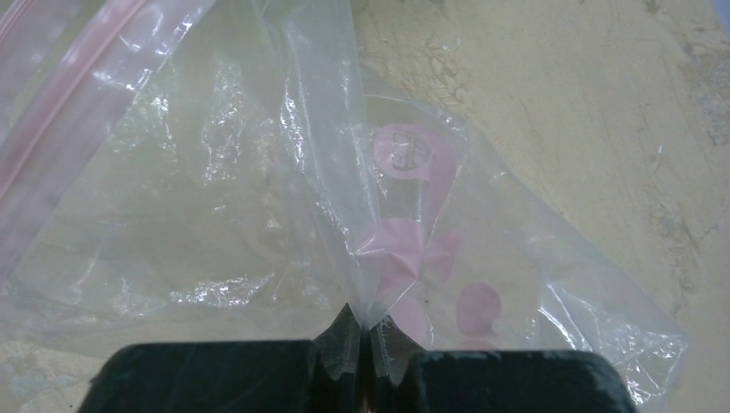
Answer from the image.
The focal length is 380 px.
required lateral move for the bag seen at <269, 193>: left
the pale pink zip strip seen at <127, 40> distance from lens (mm): 227
the pale pink zip strip seen at <127, 40> sideways correction (mm; use signs: + is right): -146
the bag seen at <269, 193> distance from viewpoint (mm): 242
